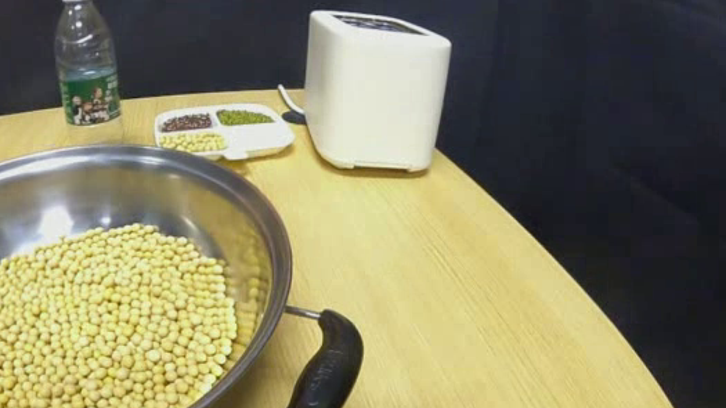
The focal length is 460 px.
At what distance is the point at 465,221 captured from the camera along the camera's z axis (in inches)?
15.81

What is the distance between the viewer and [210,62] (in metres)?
0.699

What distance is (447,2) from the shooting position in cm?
77.0

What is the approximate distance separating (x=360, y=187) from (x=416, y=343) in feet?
0.683

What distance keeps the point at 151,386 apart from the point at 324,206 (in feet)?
0.786

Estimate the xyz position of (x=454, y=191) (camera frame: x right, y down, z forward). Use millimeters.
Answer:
(96, -15, 454)

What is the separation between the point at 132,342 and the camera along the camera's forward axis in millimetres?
206

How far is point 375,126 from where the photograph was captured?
42.6 centimetres

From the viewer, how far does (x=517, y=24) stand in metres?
0.768

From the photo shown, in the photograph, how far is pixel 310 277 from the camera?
0.299 meters

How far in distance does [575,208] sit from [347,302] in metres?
0.635

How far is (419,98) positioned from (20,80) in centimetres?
64.5

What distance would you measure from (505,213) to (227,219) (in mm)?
280

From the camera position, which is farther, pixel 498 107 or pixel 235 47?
pixel 498 107

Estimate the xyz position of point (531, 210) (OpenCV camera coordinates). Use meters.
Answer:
(0.341, 0.009, 0.841)

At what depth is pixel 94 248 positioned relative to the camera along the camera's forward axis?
0.870ft

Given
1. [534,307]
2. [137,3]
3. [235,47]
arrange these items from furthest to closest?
[235,47] → [137,3] → [534,307]

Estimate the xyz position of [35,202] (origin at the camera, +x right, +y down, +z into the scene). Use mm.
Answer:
(-240, -5, 264)

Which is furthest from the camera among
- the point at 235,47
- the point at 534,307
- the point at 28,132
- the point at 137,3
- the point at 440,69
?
the point at 235,47

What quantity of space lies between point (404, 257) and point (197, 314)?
16.7 cm

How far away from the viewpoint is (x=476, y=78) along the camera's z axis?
864 mm

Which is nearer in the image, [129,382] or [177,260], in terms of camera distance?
[129,382]

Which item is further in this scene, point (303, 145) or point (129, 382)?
point (303, 145)
